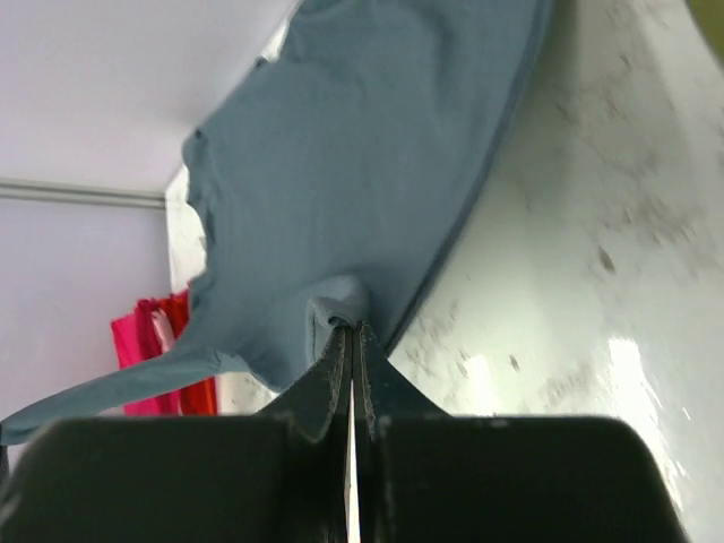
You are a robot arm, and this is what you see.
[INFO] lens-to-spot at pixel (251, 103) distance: 56.2 cm.
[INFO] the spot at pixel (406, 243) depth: 34.1 cm.
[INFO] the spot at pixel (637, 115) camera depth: 21.0 cm.
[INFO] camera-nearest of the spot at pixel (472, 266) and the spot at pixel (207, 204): The spot at pixel (472, 266).
